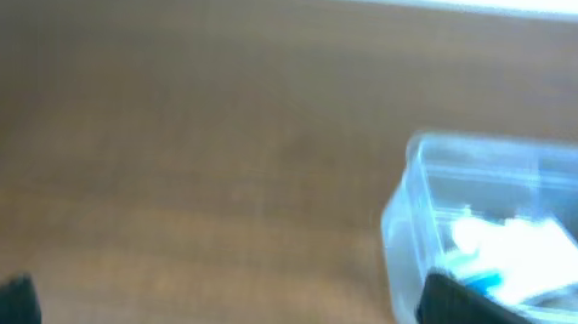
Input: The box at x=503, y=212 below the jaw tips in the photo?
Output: no
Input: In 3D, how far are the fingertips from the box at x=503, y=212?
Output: 36.2cm
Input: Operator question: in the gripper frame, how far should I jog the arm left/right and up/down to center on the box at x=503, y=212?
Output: right: 24.7cm, down: 13.3cm
